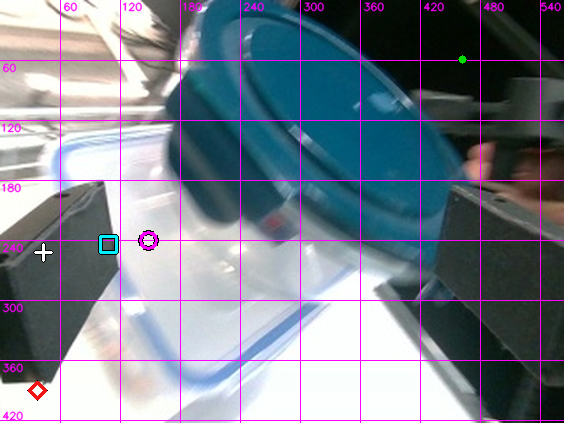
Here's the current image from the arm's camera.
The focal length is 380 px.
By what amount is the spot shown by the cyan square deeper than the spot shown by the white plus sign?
2.5 centimeters
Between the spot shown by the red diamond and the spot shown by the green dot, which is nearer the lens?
the spot shown by the red diamond
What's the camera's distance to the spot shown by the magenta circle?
15.5 centimeters
